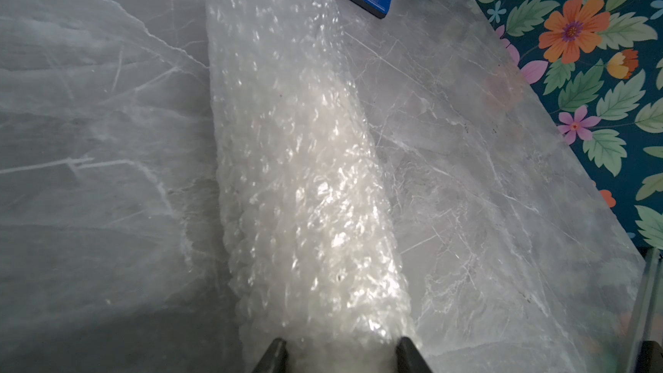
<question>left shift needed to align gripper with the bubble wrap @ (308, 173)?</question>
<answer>yes</answer>
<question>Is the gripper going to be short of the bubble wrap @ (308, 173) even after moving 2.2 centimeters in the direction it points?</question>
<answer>yes</answer>
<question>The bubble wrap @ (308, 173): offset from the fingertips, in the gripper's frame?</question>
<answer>1.5 centimeters to the left; 5.2 centimeters up; 3.4 centimeters forward</answer>
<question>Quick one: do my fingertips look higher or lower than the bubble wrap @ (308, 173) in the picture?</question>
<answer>lower</answer>
